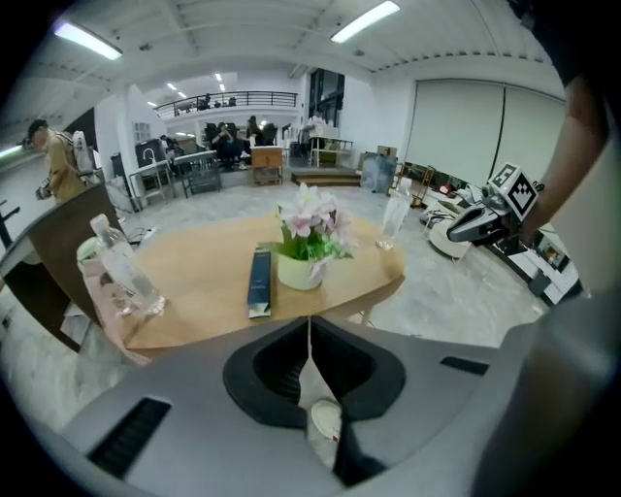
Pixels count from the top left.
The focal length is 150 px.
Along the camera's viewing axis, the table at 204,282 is 0.31 m out.
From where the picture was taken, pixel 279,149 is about 2.43 m away.
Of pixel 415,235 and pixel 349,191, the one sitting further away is pixel 349,191.
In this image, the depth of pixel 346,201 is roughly 2.21 m.
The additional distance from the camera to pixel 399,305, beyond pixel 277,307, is 0.49 m.
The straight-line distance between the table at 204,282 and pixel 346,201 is 2.24 m.
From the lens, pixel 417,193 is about 2.29 m away.
